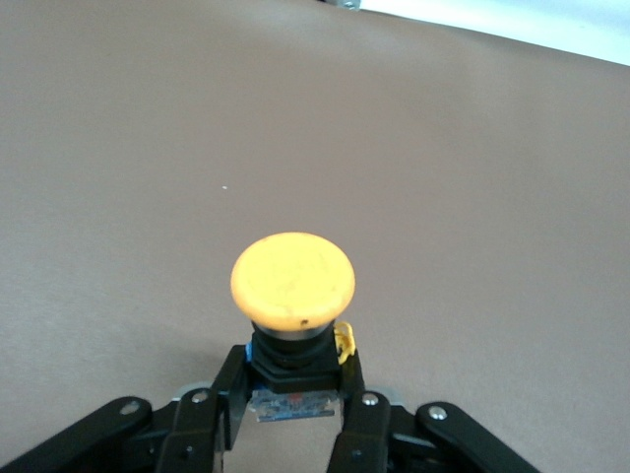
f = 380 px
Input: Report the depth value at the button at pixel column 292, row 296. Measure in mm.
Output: 114mm.
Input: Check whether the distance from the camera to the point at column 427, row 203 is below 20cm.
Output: No.
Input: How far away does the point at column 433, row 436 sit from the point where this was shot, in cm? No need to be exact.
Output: 10cm.
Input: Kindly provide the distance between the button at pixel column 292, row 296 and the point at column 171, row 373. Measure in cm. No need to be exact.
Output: 14cm.
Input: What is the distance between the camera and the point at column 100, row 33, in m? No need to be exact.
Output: 0.36m.
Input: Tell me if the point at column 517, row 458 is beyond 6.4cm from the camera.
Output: Yes.
